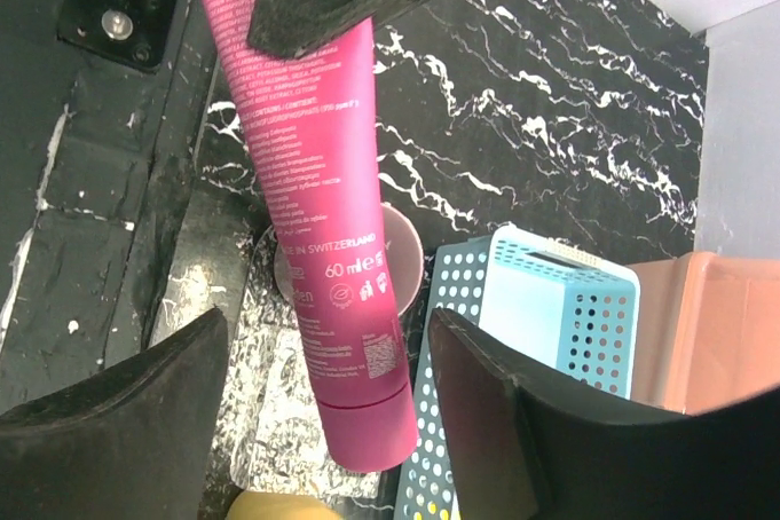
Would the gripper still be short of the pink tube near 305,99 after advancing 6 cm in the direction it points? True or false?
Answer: False
